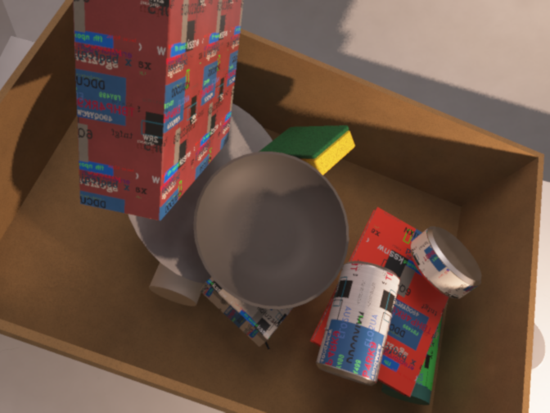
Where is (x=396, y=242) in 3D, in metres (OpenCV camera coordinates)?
(0.154, 0.045, 0.595)

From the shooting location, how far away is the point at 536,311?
0.705 m

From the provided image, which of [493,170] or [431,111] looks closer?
[431,111]

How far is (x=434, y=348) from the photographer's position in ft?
1.917

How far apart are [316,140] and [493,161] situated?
9.79 inches

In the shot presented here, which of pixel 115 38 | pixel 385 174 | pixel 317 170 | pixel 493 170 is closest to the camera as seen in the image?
pixel 115 38

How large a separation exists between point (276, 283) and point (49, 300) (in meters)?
0.273

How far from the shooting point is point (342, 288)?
1.703ft

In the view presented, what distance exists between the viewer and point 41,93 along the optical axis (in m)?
0.531

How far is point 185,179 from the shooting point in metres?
0.403

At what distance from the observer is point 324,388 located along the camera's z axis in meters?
0.589

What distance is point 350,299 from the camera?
50.4 cm

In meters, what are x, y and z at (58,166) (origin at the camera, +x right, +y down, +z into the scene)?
(-0.288, -0.053, 0.618)

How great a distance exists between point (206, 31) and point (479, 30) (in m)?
0.724

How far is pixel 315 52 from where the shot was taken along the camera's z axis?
102.7cm

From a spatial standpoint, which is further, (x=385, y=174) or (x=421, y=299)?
(x=385, y=174)

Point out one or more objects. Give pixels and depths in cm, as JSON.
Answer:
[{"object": "bowl", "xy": [271, 230], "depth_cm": 54.8}, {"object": "sponge", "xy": [314, 144], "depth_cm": 56.0}, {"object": "can", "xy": [445, 262], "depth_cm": 51.6}]

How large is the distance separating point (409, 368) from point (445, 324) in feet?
0.442
